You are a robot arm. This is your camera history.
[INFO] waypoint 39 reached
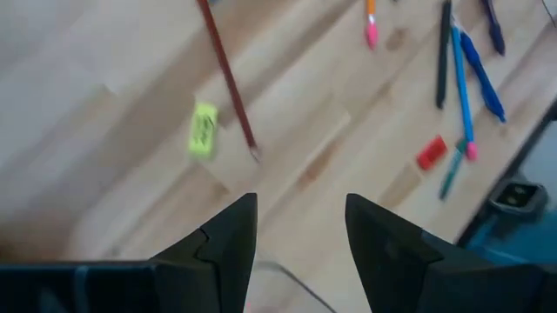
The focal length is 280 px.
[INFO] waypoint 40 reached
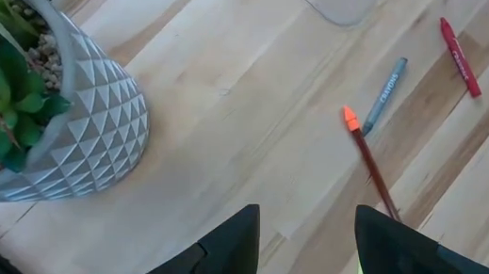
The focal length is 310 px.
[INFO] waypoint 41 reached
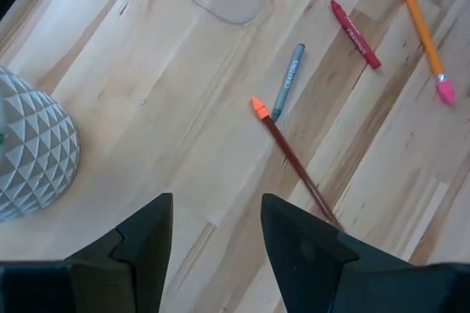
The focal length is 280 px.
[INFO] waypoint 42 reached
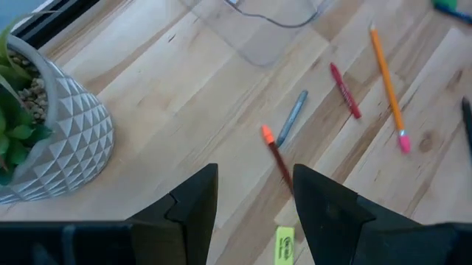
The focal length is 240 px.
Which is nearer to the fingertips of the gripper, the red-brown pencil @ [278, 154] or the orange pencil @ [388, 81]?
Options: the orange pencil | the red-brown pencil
the red-brown pencil
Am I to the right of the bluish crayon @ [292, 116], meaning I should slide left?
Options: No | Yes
No
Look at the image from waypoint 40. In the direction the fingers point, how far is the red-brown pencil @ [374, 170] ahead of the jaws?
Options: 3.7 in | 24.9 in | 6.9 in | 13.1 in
6.9 in
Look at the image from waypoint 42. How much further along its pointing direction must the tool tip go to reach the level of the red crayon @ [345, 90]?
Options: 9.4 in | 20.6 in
9.4 in
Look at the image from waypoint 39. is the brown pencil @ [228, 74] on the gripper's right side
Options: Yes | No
No
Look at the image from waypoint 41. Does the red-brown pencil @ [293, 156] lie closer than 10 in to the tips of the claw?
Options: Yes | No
Yes
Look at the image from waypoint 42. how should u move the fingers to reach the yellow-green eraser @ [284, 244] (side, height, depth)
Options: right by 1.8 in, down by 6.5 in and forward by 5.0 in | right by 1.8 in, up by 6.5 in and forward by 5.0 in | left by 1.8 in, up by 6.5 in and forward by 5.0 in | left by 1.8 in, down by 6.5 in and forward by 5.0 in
right by 1.8 in, down by 6.5 in and forward by 5.0 in
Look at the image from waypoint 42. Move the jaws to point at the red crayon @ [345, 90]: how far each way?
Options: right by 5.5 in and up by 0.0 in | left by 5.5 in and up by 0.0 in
right by 5.5 in and up by 0.0 in
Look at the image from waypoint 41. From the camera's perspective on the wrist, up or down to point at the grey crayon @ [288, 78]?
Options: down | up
up
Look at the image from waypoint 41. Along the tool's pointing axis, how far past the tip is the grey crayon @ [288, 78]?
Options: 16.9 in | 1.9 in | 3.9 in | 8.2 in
8.2 in
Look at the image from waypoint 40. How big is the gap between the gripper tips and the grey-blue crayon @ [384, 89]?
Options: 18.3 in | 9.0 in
9.0 in
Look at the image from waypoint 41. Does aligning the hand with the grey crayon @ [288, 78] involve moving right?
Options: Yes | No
Yes
